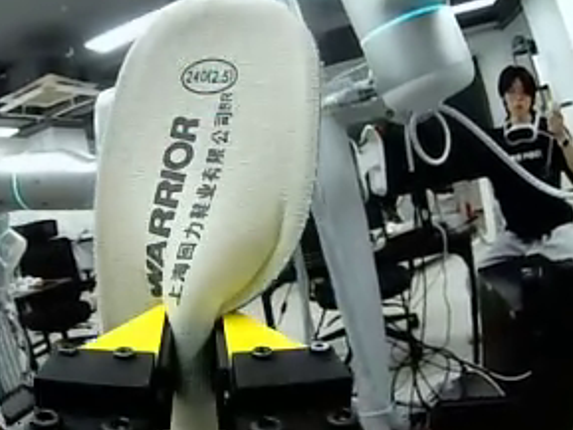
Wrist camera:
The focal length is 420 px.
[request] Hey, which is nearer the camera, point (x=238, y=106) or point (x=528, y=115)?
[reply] Point (x=238, y=106).
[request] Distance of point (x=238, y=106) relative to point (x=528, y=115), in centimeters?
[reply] 230.7 cm.
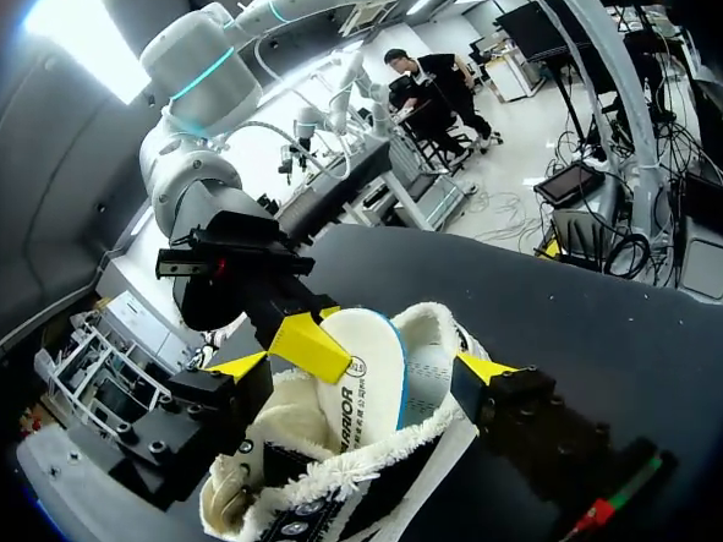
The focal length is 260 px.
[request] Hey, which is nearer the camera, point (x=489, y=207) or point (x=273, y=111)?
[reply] Point (x=489, y=207).
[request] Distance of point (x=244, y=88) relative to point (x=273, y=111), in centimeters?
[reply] 463.1 cm.
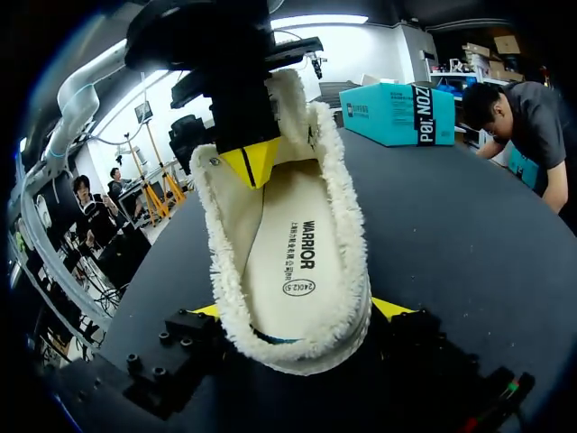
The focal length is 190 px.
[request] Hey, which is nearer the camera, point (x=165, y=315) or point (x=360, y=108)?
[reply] Point (x=165, y=315).
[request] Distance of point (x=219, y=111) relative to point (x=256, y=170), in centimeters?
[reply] 6.1 cm.
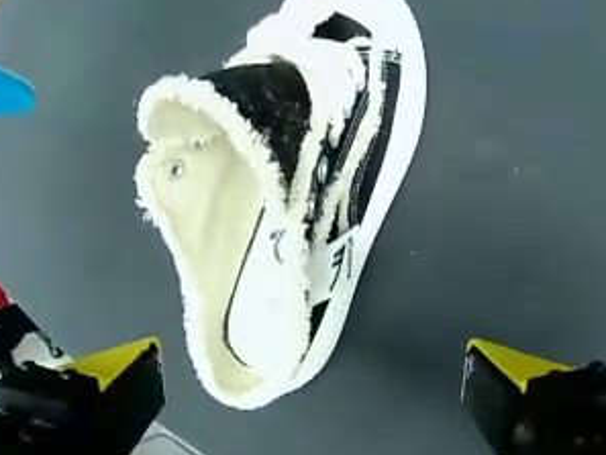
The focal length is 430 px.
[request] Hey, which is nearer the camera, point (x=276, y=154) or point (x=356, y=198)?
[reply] Point (x=276, y=154).
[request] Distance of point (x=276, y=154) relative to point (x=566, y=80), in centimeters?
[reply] 19.6 cm.
